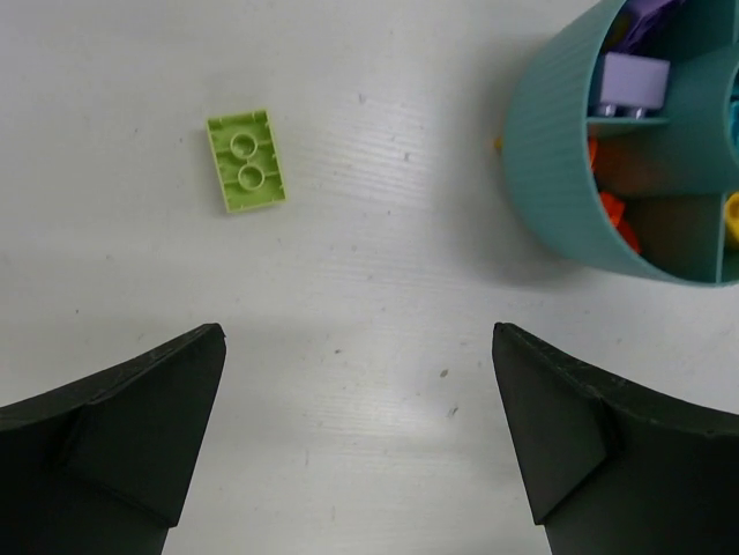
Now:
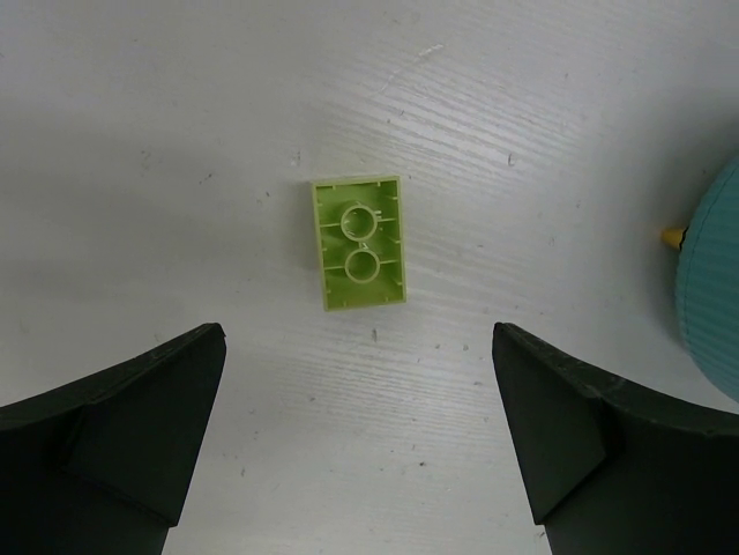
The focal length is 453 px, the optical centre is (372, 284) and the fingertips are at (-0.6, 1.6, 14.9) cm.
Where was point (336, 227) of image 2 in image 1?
[227, 151]
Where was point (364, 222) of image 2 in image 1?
[248, 146]
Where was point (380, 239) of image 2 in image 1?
[262, 157]
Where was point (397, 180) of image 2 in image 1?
[266, 111]
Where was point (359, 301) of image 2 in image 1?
[252, 202]
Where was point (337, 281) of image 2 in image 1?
[234, 191]
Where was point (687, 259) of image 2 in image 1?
[505, 158]
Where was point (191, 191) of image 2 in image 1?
[122, 143]
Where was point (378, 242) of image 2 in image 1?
[260, 159]
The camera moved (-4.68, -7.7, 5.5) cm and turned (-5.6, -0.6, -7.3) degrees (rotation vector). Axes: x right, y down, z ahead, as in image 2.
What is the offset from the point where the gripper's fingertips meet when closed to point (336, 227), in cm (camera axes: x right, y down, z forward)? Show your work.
Same point in image 1: (227, 151)
Lens distortion: small
Corrected for the turn = (227, 151) rotated by (5.6, 0.6, 7.3) degrees = (249, 84)
Parallax in y = 84 - 227 = -143 px
Pixels from centre = 84 - 284 = -200 px
Depth = (focal length × move down - pixels from centre × move ahead) / parallax = (453 × (-7.7) - (-200) × 5.5) / (-143) = (-3488.1 - (-1100)) / (-143) = -2388.1 / (-143) = 16.7 cm
Right of the camera = (x - centre x) × depth / focal length = (336 - 372) × 16.7 / 453 = -1.3 cm
Down from the camera = (y - centre y) × depth / focal length = (227 - 284) × 16.7 / 453 = -2.1 cm
From the fingertips = (right, down, depth) - fingertips = (-1.3, -2.1, 16.7) - (-0.6, 1.6, 14.9) = (-0.7, -3.7, 1.8) cm
Between the fingers? no
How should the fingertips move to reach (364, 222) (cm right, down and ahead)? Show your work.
Same point in image 1: (248, 146)
Lens distortion: small
Corrected for the turn = (248, 146) rotated by (5.6, 0.6, 7.3) degrees = (271, 81)
Parallax in y = 81 - 222 = -141 px
Pixels from centre = 81 - 284 = -203 px
Depth = (focal length × move down - pixels from centre × move ahead) / parallax = (453 × (-7.7) - (-203) × 5.5) / (-141) = (-3488.1 - (-1116.5)) / (-141) = -2371.6 / (-141) = 16.8 cm
Right of the camera = (x - centre x) × depth / focal length = (364 - 372) × 16.8 / 453 = -0.3 cm
Down from the camera = (y - centre y) × depth / focal length = (222 - 284) × 16.8 / 453 = -2.3 cm
From the fingertips = (right, down, depth) - fingertips = (-0.3, -2.3, 16.8) - (-0.6, 1.6, 14.9) = (0.3, -3.9, 1.9) cm
Between the fingers? no
